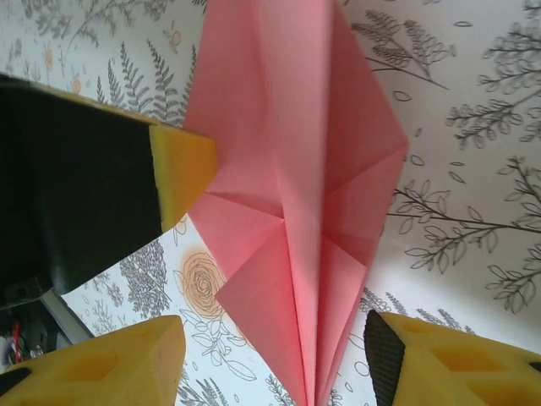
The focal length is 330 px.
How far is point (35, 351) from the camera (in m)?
0.344
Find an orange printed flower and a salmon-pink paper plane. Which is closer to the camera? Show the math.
Orange printed flower: at (201, 278), depth ≈ 19.0 cm
Salmon-pink paper plane: at (275, 211), depth ≈ 14.1 cm
Compare the depths: 14.1 < 19.0
Closer: salmon-pink paper plane
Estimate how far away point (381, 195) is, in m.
0.122
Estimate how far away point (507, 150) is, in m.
0.101
